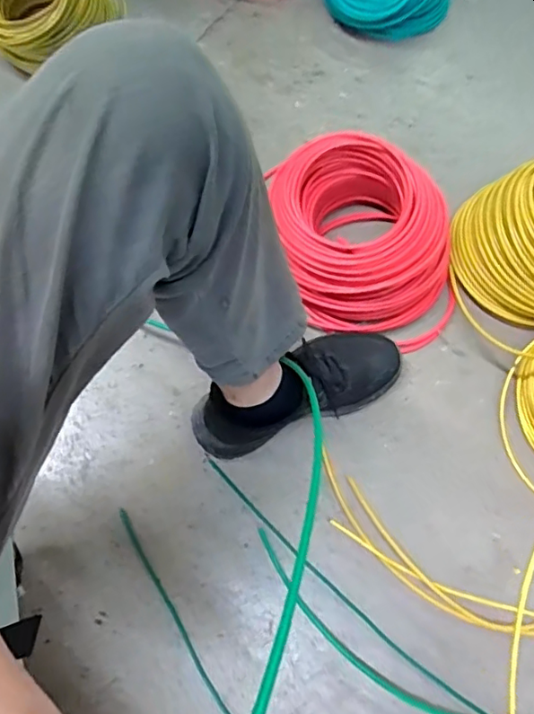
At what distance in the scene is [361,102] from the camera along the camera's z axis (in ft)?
2.998

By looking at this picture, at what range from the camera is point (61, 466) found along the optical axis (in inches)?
28.39

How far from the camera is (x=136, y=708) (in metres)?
0.650

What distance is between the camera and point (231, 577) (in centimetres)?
69.4

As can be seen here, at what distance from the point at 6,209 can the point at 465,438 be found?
0.628 metres

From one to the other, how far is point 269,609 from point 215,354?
351 millimetres

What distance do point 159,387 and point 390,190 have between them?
42.5 cm

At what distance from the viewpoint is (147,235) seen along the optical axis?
0.309 meters

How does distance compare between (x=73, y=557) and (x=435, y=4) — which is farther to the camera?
(x=435, y=4)

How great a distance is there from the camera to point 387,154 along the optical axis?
738 millimetres

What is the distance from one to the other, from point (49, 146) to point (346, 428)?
564 millimetres

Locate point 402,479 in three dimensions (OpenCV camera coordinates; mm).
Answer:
(179, 160, 738)

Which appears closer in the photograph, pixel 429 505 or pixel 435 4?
pixel 429 505

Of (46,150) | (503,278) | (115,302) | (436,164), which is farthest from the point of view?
(436,164)

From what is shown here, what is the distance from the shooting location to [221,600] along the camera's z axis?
685 millimetres

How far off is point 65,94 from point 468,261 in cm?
62.7

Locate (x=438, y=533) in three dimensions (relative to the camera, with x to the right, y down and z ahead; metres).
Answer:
(0.219, 0.223, 0.715)

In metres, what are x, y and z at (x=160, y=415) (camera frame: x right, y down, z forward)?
(-0.139, 0.076, 0.745)

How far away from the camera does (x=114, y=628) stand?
670mm

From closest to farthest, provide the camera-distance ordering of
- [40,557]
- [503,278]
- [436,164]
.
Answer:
[40,557] → [503,278] → [436,164]

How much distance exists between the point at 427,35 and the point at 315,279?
1.946 ft

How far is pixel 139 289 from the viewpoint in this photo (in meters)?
0.328
